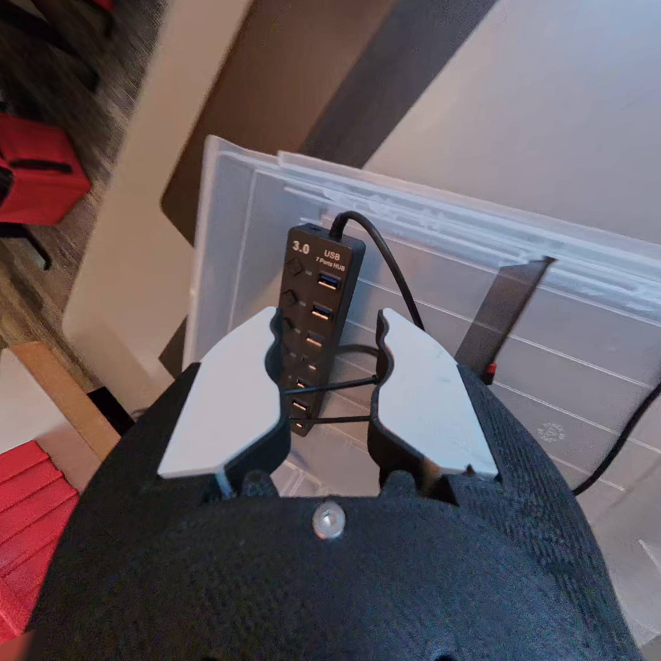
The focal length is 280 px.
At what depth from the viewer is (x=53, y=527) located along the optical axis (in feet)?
1.147

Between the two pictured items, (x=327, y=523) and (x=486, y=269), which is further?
(x=486, y=269)

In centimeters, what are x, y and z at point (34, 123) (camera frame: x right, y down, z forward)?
(-125.3, -87.5, 117.3)

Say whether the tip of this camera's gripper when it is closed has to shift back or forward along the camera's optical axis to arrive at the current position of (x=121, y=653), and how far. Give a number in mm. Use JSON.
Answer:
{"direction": "back", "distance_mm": 108}

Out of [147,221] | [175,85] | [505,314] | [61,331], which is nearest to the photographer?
[505,314]

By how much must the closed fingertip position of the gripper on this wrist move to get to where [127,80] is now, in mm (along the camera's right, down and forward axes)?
(-788, -963, 935)

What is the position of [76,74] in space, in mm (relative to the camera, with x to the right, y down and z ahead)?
(-1054, -1064, 1151)

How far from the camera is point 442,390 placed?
8.3cm

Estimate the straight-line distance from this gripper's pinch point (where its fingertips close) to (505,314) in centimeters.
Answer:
11.1

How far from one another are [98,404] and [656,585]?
0.574m

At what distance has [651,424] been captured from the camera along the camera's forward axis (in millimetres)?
167

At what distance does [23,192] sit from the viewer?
1163 mm

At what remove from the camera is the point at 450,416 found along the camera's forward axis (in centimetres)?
7.4

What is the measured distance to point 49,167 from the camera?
3.809ft

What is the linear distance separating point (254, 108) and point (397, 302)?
183mm

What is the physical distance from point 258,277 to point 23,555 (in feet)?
1.454

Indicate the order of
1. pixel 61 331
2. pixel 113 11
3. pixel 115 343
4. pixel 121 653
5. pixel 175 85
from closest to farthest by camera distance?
1. pixel 121 653
2. pixel 175 85
3. pixel 115 343
4. pixel 113 11
5. pixel 61 331

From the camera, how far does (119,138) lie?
116.9 cm

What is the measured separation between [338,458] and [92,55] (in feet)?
5.807

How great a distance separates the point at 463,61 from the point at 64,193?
177.0cm

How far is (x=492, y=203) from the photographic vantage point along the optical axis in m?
0.169

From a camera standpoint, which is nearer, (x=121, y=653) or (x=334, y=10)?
(x=121, y=653)

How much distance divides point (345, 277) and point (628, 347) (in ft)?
0.556

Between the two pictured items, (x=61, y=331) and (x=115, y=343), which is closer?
(x=115, y=343)

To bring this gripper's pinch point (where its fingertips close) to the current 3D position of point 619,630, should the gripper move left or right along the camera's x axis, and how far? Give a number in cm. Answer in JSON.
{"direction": "right", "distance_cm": 4.3}

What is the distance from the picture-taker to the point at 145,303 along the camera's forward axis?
1.023 ft

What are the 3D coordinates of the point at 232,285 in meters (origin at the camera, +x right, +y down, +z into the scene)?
(-0.059, -0.027, 0.167)
